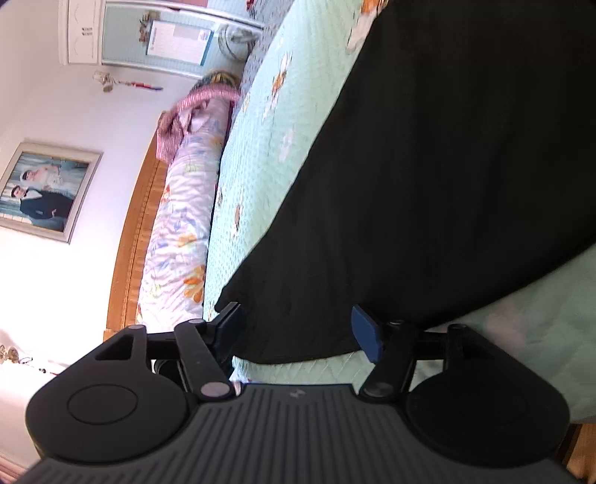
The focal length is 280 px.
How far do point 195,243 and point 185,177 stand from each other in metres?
0.341

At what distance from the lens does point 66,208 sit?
141.4 centimetres

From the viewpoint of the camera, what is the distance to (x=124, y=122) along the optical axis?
182.8cm

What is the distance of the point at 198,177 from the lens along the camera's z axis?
123.0 cm

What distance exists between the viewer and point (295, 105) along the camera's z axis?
0.402 metres

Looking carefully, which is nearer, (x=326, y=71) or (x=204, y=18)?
(x=326, y=71)

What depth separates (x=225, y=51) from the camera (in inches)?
83.65

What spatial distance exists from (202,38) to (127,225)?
1865 mm

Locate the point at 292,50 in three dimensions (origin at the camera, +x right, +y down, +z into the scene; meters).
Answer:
(-0.016, -0.422, 0.500)

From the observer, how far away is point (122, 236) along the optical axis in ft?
4.763

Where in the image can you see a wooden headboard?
(130, 253)

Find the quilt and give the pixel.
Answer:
(260, 156)

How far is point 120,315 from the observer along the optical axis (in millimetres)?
1310

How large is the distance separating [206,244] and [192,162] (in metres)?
0.431

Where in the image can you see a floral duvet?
(178, 238)

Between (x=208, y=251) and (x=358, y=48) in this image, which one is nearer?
(x=358, y=48)

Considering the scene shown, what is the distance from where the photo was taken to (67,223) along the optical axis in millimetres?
1390

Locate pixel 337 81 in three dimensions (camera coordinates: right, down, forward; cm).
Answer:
(4.2, -18.6, 27.8)

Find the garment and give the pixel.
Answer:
(428,185)

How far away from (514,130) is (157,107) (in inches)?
102.88

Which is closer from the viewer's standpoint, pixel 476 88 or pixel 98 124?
pixel 476 88
